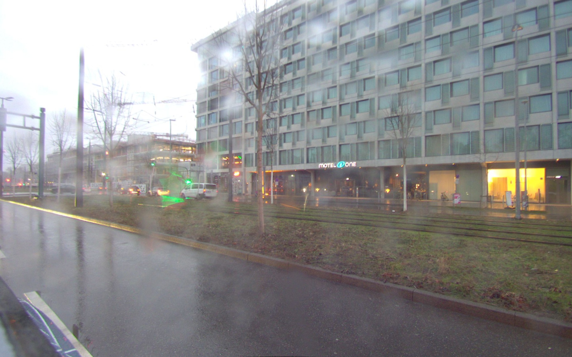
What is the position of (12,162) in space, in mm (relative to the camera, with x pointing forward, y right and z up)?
(34296, -31036, 1649)

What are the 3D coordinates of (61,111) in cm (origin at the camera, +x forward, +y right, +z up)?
(2104, -1559, 453)

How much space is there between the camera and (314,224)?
9.60 metres

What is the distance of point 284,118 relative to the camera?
793 centimetres

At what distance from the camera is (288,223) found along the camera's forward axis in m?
9.94

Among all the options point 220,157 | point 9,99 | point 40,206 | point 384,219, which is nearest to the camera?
point 384,219

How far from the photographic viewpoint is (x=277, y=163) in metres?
49.8

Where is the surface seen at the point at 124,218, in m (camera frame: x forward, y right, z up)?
(11.79, -6.24, -1.59)

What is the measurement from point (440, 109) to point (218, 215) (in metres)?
30.9

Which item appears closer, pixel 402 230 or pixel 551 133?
pixel 402 230

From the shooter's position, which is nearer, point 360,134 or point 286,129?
point 360,134

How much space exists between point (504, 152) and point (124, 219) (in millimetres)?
33948

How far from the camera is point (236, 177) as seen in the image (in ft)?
198

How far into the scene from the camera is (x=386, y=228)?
8.76 m

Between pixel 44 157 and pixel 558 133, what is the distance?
4472 cm

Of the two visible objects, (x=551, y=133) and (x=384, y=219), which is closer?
(x=384, y=219)

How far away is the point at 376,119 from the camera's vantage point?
3876 centimetres

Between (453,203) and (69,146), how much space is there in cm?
3190

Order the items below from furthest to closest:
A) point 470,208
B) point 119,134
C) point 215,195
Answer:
point 215,195
point 470,208
point 119,134

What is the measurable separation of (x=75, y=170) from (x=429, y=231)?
18903 mm

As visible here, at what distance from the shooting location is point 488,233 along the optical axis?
7967 millimetres

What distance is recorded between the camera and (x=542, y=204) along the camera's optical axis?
95.7 ft

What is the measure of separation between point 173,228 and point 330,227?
4735 mm
